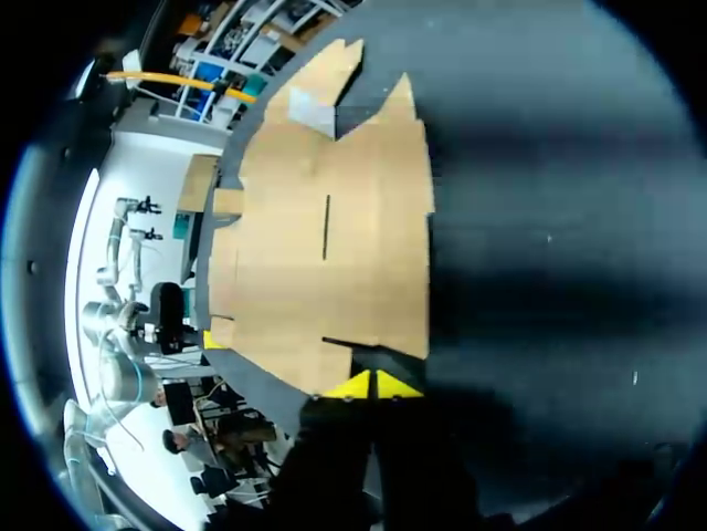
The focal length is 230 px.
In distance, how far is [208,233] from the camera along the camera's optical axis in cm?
48.6

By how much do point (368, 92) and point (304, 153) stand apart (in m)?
0.077

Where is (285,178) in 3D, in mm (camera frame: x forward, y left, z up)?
(192, 80, 99)

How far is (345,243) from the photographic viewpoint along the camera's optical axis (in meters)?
0.129

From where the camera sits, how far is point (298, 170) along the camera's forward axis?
0.176 m

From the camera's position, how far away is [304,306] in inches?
5.93

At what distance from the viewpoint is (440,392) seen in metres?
0.088

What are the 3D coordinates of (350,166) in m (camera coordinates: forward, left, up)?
(0.132, 0.012, 0.074)

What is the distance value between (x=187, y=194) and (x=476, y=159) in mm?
1463

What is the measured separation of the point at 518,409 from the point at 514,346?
0.026m

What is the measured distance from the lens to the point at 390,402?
76 millimetres

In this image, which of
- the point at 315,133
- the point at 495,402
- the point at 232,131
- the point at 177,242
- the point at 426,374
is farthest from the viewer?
the point at 232,131

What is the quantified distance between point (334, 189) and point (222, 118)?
3.584 meters

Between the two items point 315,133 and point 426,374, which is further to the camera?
point 315,133

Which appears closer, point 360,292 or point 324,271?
point 360,292

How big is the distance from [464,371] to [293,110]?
0.575ft

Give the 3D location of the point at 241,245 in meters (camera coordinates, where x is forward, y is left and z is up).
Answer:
(0.258, 0.162, 0.049)

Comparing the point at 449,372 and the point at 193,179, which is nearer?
the point at 449,372

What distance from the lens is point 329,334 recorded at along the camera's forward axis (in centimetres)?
13.1

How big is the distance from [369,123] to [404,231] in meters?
0.085

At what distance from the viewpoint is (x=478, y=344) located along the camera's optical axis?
8.0 cm

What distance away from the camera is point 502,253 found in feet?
0.252

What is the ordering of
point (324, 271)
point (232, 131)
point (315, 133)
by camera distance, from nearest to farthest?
point (324, 271)
point (315, 133)
point (232, 131)
